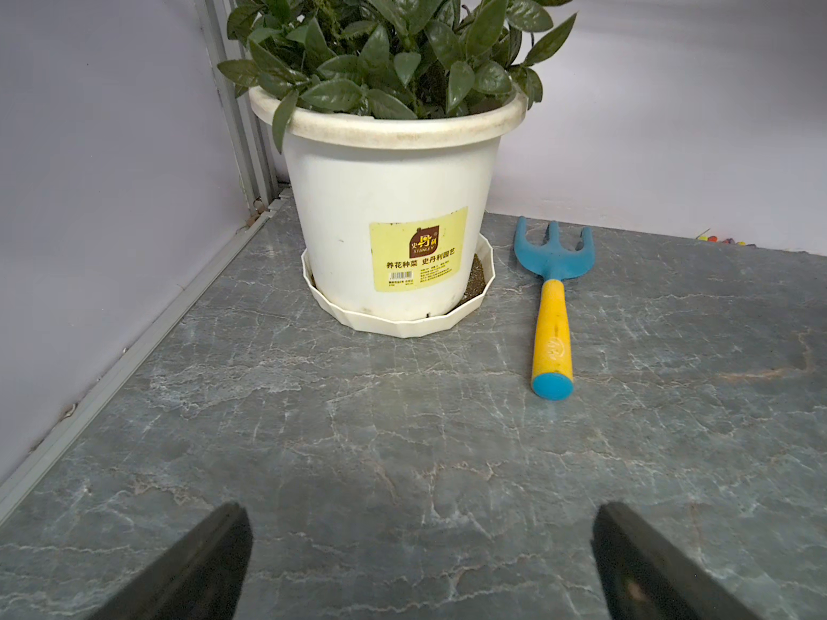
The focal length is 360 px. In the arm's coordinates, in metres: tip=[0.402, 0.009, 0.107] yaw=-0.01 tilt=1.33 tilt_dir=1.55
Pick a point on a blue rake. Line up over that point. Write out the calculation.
Blue rake: pixel (554, 311)
Spot straight below the gripper: (403, 617)
Offset right in the image ~ 0.109 m
Offset up in the image ~ 0.169 m
Image right, in the arm's axes = (cos(yaw), sin(yaw)) = (cos(-0.01), sin(-0.01)) = (1.000, -0.010)
Image up, in the arm's axes = (-sin(yaw), cos(yaw)) = (0.010, 1.000)
Move = offset right * image right + offset up * image up = 0.109 * (1.000, -0.010) + 0.169 * (0.010, 1.000) = (0.111, 0.168) m
Target = tip + move = (0.402, 0.009) + (0.111, 0.168) = (0.513, 0.177) m
Length of the move = sqrt(0.111**2 + 0.168**2) = 0.201 m
Lined up before the move (within 0.02 m)? 0.201 >= 0.02, so no
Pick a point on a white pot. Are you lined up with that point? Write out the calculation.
White pot: pixel (386, 222)
Spot straight below the gripper: (403, 617)
Offset right in the image ~ -0.017 m
Offset up in the image ~ 0.157 m
Image right, in the arm's axes = (cos(yaw), sin(yaw)) = (cos(-0.01), sin(-0.01)) = (1.000, -0.010)
Image up, in the arm's axes = (-sin(yaw), cos(yaw)) = (0.010, 1.000)
Move = offset right * image right + offset up * image up = -0.017 * (1.000, -0.010) + 0.157 * (0.010, 1.000) = (-0.015, 0.157) m
Target = tip + move = (0.402, 0.009) + (-0.015, 0.157) = (0.387, 0.166) m
Length of the move = sqrt((-0.015)**2 + 0.157**2) = 0.158 m
Lined up (within 0.02 m)? 0.158 >= 0.02, so no
